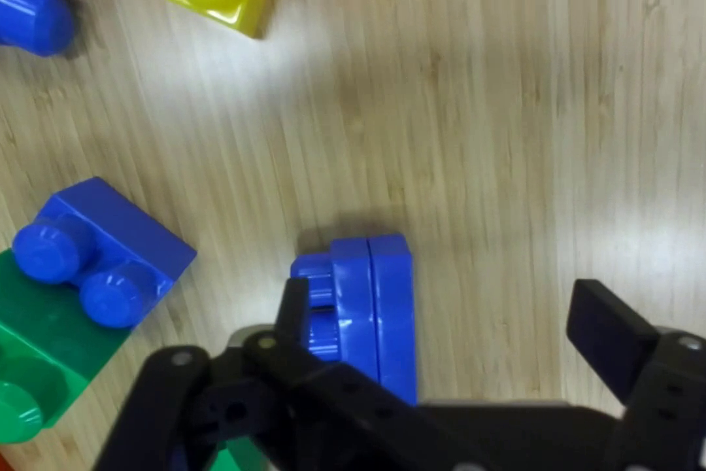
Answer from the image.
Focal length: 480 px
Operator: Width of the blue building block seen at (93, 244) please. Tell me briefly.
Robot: My estimate is 62 mm.
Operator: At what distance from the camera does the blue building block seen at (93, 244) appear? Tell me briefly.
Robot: About 205 mm.
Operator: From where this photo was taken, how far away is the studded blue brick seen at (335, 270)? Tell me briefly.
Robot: Maybe 221 mm.
